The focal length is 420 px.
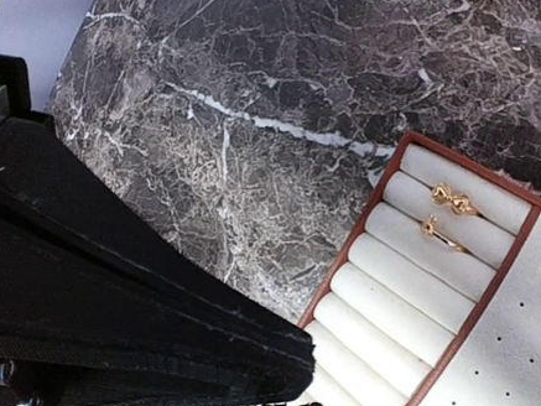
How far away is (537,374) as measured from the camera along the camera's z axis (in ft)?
0.379

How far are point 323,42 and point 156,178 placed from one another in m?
0.154

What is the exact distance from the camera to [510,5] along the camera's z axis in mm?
159

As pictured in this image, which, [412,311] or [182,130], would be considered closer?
[412,311]

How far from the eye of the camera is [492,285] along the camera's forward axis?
0.436 feet

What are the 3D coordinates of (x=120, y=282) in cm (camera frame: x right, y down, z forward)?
(-2.6, 1.4, 7.0)

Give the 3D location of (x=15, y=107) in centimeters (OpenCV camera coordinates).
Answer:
(-7.0, -2.6, 10.1)

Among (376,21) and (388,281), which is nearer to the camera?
(388,281)

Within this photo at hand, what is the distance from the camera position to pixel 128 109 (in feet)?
1.137

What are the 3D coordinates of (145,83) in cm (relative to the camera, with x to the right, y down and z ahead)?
(-10.5, -10.0, 33.6)

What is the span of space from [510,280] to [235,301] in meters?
0.101

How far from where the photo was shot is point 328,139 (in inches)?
8.36

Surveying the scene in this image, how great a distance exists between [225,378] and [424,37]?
178mm

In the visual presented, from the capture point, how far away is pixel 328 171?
0.210 meters

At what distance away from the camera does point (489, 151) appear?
0.526ft

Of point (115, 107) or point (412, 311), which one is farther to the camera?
point (115, 107)

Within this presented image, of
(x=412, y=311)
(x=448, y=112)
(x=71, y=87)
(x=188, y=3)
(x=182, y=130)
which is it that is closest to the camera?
(x=412, y=311)

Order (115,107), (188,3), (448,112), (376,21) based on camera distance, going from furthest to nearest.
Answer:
(115,107) → (188,3) → (376,21) → (448,112)

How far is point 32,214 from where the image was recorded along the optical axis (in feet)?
0.221

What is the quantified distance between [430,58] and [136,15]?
0.302m

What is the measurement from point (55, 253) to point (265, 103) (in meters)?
0.194

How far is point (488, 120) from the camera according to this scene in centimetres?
16.2
